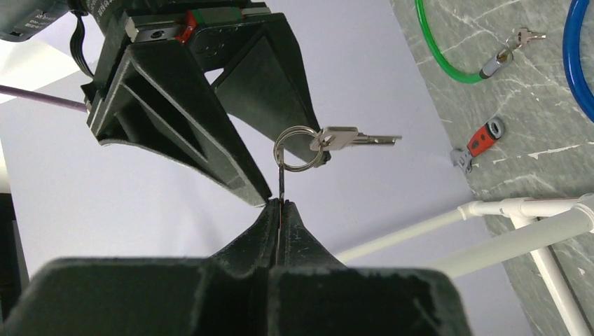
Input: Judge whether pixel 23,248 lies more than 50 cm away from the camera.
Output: yes
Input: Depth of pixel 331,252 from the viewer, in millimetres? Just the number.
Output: 784
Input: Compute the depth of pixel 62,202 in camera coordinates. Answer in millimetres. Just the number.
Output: 890
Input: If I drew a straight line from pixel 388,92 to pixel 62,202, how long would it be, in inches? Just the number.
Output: 38.7
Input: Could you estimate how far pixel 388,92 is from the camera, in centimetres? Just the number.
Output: 76.7
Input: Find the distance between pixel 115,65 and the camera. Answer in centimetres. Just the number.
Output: 14.4
